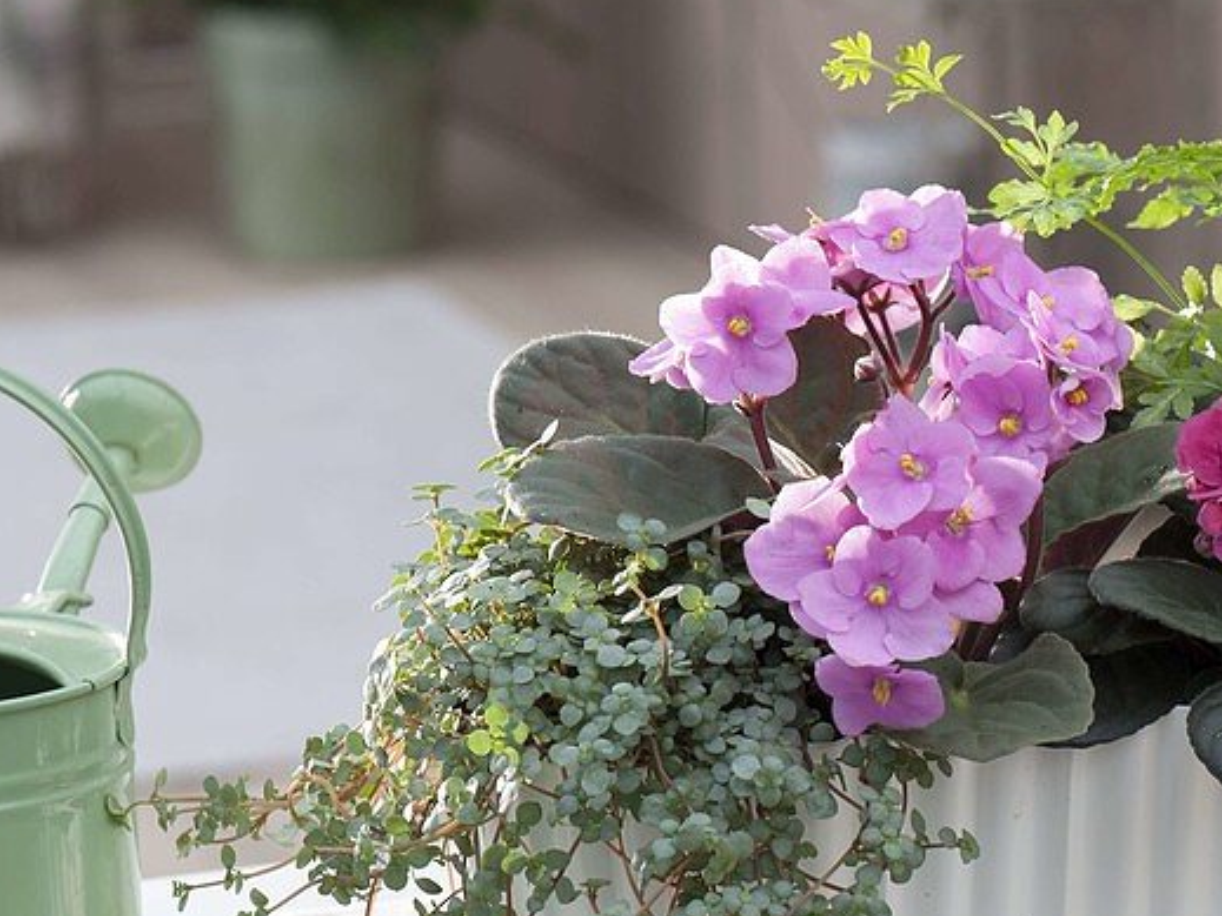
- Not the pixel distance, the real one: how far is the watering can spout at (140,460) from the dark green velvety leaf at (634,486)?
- 0.20m
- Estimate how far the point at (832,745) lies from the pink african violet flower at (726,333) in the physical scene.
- 0.10m
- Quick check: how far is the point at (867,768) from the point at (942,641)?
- 0.04m
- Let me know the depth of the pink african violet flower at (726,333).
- 1.24m
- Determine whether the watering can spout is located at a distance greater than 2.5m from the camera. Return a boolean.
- False
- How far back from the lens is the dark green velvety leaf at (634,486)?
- 1.25m
